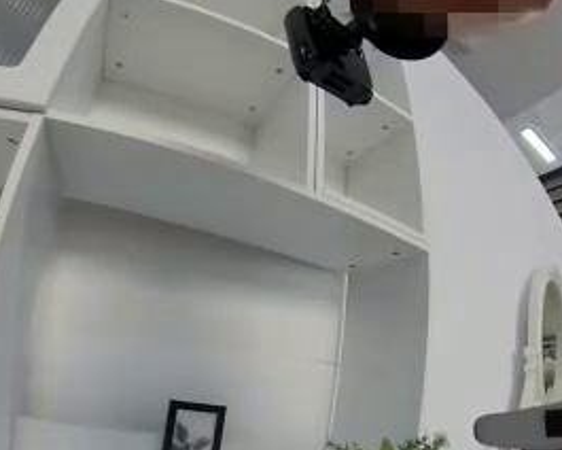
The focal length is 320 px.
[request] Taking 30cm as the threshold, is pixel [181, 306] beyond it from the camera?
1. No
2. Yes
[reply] 2
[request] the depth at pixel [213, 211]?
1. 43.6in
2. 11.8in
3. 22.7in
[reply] 3
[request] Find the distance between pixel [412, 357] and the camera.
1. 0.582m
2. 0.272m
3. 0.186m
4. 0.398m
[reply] 1
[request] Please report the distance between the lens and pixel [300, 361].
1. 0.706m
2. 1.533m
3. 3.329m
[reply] 1
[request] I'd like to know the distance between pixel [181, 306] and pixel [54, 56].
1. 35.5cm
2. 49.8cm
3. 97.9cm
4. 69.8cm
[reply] 2
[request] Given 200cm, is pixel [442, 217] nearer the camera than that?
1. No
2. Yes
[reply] 2
